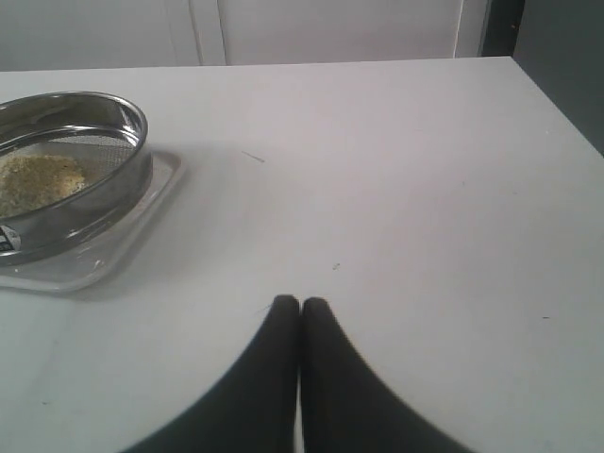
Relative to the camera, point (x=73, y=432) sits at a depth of 25.7 cm.
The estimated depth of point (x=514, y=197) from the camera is 40.0 cm.
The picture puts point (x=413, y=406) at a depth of 25.6 cm.
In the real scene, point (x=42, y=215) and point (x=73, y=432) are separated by 16.0 cm, point to point.
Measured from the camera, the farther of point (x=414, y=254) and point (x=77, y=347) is point (x=414, y=254).
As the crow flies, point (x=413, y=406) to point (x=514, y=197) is 22.1 cm.
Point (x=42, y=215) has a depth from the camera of 34.5 cm.
